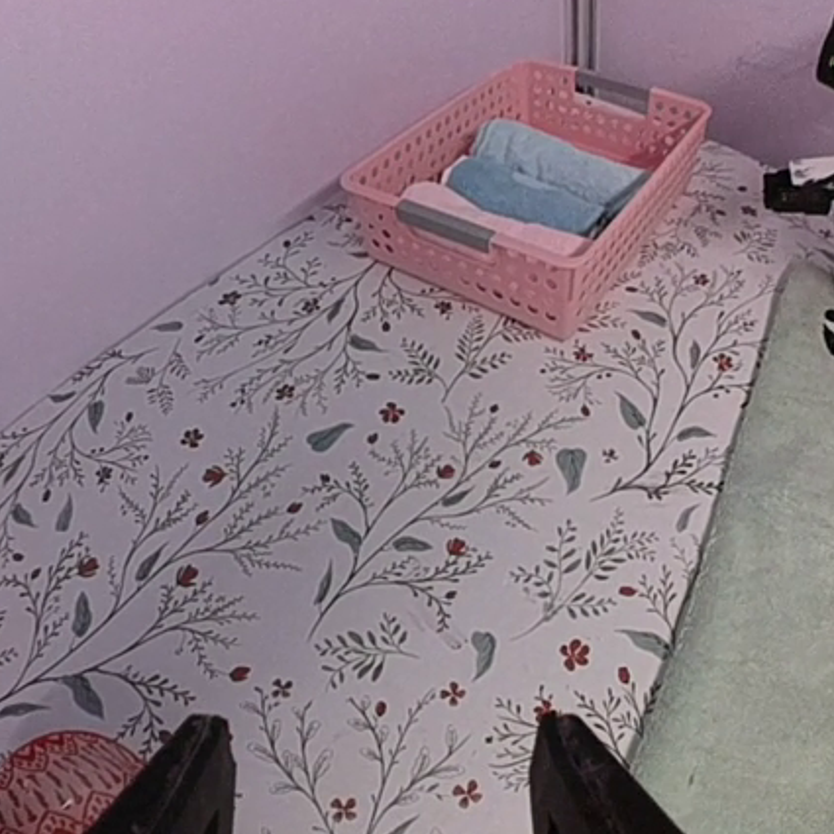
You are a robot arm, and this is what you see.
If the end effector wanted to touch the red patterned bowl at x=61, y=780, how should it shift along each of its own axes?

Left by 16.9 cm / down by 21.4 cm / forward by 11.4 cm

